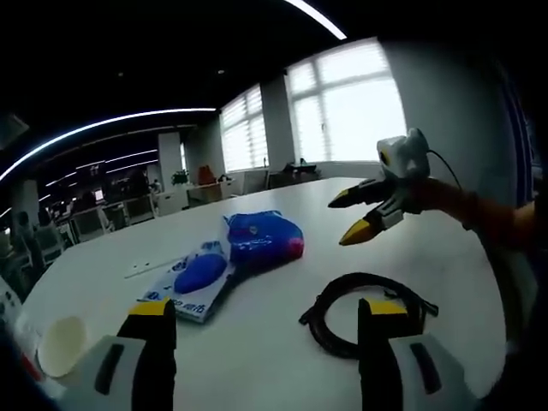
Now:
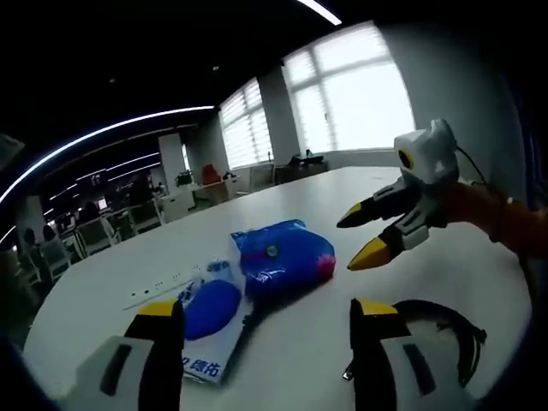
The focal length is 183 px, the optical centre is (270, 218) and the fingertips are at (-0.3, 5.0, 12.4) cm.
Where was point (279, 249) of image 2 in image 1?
[259, 229]
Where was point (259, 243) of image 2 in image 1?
[244, 223]
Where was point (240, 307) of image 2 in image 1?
[225, 271]
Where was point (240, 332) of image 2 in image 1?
[223, 283]
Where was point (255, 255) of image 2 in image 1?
[240, 231]
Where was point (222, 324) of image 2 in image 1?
[209, 282]
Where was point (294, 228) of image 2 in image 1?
[272, 215]
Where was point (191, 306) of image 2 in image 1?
[186, 271]
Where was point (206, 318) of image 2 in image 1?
[197, 278]
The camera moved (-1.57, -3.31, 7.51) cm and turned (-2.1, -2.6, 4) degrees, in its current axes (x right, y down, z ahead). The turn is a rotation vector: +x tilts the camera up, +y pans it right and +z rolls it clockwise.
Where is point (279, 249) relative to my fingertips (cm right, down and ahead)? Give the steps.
Match in image 1: (259, 229)
Lens distortion: small
Corrected for the turn = (259, 229) rotated by (2.1, 2.6, -4) degrees = (268, 223)
Disparity in y = 223 - 249 = -26 px
Pixels from centre = 223 - 218 = 5 px
Depth = (focal length * move down - pixels from centre * move ahead) / disparity = (183 * (-3.31) - 5 * 7.51) / (-26) = (-605.73 - 37.55) / (-26) = -643.28 / (-26) = 24.7 cm
Right of the camera = (x - centre x) * depth / focal length = (279 - 270) * 24.7 / 183 = 1.2 cm
Down from the camera = (y - centre y) * depth / focal length = (249 - 218) * 24.7 / 183 = 4.2 cm
From the fingertips = (right, down, depth) - fingertips = (1.2, 4.2, 24.7) - (-0.3, 5.0, 12.4) = (1.5, -0.8, 12.3) cm
Is that point where the fingertips would close? no
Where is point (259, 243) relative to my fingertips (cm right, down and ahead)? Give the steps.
Match in image 1: (244, 223)
Lens distortion: small
Corrected for the turn = (244, 223) rotated by (2.1, 2.6, -4) degrees = (253, 218)
Disparity in y = 218 - 243 = -25 px
Pixels from centre = 218 - 218 = 0 px
Depth = (focal length * move down - pixels from centre * move ahead) / disparity = (183 * (-3.31) - 0 * 7.51) / (-25) = (-605.73 - 0) / (-25) = -605.73 / (-25) = 24.2 cm
Right of the camera = (x - centre x) * depth / focal length = (259 - 270) * 24.2 / 183 = -1.5 cm
Down from the camera = (y - centre y) * depth / focal length = (243 - 218) * 24.2 / 183 = 3.3 cm
From the fingertips = (right, down, depth) - fingertips = (-1.5, 3.3, 24.2) - (-0.3, 5.0, 12.4) = (-1.2, -1.7, 11.8) cm
Is that point where the fingertips would close? no
